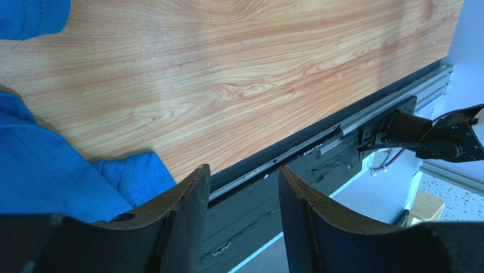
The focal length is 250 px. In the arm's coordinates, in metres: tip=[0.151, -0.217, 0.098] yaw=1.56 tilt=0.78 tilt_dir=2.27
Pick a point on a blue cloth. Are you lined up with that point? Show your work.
Blue cloth: at (53, 183)
Going straight down, the gripper lands at: (182, 127)
Gap right in the picture ~ -0.097 m
Gap up in the picture ~ -0.013 m
Picture right, in the arm's axes = (cos(yaw), sin(yaw)) = (cos(1.56), sin(1.56)) = (0.011, 1.000)
Picture up, in the arm's axes = (-sin(yaw), cos(yaw)) = (-1.000, 0.011)
Move = gap right * picture right + gap up * picture up = -0.097 * (0.011, 1.000) + (-0.013) * (-1.000, 0.011) = (0.012, -0.097) m
Goal = tip + move = (0.151, -0.217) + (0.012, -0.097) = (0.163, -0.314) m
Length of the move = sqrt(0.012**2 + (-0.097)**2) = 0.098 m
Lined up (within 0.02 m)? 0.098 >= 0.02, so no
